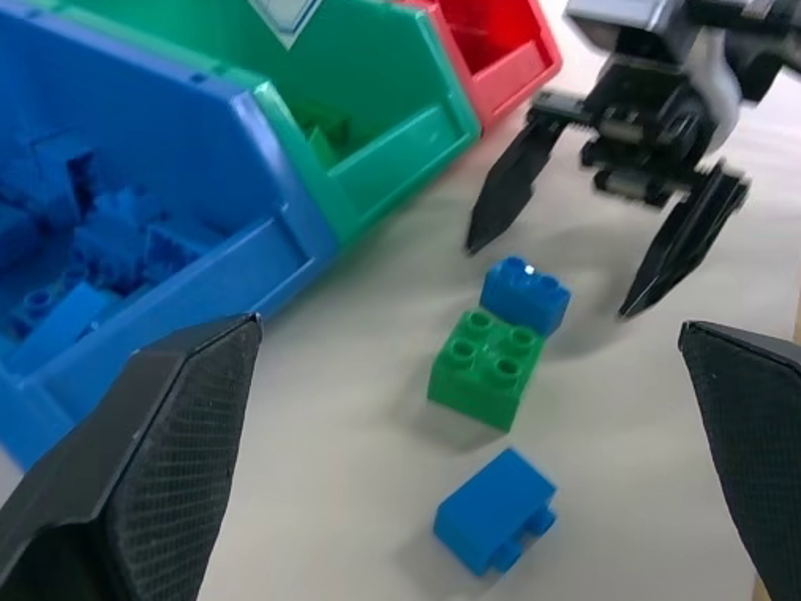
Q1. For a two-finger grasp, how wide is the blue block at pixel (482, 522)?
[a] 41 mm [b] 77 mm [c] 22 mm [d] 144 mm
A1. c

Q2. Does the green block at pixel (482, 369) measure less than 10 mm from side to side?
[a] No [b] Yes
A2. a

Q3. How long is the blue block at pixel (482, 522)?
[a] 33 mm [b] 73 mm
A3. a

Q4. Distance between the green block at pixel (482, 369) and the blue bin at pixel (117, 201) please
[a] 158 mm [b] 334 mm [c] 75 mm
A4. a

